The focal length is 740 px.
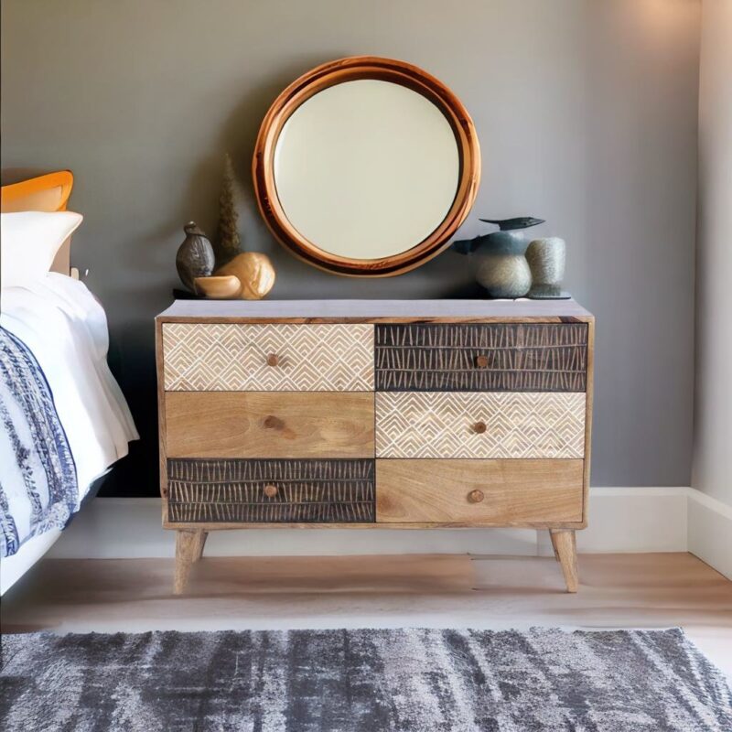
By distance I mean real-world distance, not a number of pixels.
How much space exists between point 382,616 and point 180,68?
1.57 metres

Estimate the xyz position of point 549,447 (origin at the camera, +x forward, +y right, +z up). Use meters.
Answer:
(1.79, 0.44, -0.20)

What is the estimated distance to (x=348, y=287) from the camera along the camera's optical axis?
215 cm

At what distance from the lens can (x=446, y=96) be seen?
204 centimetres

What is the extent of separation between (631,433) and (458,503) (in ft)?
2.26

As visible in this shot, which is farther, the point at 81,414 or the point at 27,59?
the point at 27,59

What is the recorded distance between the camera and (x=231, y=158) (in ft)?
6.88

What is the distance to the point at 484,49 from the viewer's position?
6.82 feet

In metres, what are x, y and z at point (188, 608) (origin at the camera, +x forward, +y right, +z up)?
(1.81, -0.43, -0.60)

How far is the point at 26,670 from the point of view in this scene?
148 centimetres

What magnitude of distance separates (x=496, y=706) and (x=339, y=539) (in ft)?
2.94

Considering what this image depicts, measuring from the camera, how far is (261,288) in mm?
2004

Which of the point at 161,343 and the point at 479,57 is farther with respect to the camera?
the point at 479,57

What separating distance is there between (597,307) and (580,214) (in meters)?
0.27

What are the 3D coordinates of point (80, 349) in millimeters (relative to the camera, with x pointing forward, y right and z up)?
(1779, -688, 41)

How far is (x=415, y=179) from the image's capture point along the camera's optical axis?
208 cm

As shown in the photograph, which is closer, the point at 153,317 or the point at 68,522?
the point at 68,522

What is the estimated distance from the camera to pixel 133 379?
7.06ft

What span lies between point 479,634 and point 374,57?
4.94 ft

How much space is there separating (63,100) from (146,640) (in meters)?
1.46

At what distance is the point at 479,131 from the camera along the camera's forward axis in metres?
2.10
